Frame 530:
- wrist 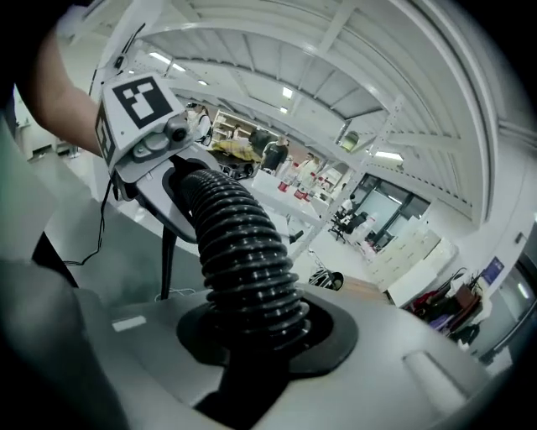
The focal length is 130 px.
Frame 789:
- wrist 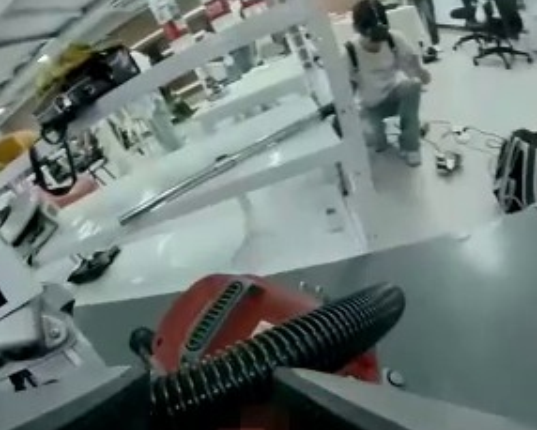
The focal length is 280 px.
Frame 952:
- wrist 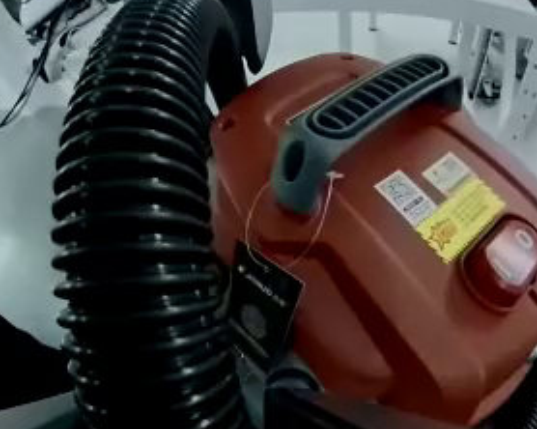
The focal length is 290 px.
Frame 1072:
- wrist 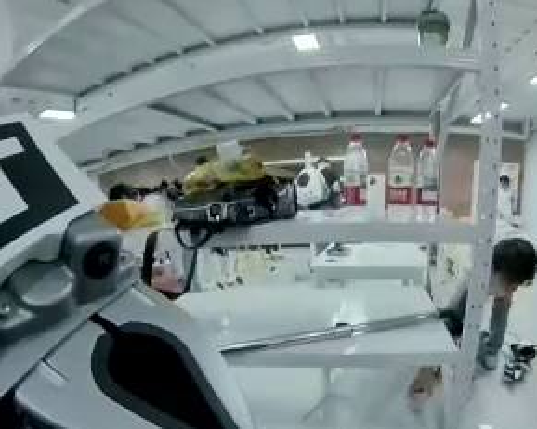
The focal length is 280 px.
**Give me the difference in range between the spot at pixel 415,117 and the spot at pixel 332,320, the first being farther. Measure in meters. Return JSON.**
{"value_m": 0.21}

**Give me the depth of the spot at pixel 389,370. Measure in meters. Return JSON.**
{"value_m": 1.23}

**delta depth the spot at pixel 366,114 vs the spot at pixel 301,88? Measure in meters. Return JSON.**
{"value_m": 0.26}

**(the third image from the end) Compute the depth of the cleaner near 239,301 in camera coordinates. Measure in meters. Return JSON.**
{"value_m": 0.33}

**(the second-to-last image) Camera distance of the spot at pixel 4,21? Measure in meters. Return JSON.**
{"value_m": 0.92}

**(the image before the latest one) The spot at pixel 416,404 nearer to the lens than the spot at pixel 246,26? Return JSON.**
{"value": true}

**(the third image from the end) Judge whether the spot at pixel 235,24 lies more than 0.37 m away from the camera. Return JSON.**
{"value": true}

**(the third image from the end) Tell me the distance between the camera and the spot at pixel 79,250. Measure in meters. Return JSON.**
{"value_m": 0.98}

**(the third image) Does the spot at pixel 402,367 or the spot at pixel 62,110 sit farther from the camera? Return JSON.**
{"value": "spot at pixel 62,110"}

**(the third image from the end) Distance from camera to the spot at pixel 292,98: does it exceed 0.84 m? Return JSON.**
{"value": true}

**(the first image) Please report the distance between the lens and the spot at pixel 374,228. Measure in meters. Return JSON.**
{"value_m": 3.71}

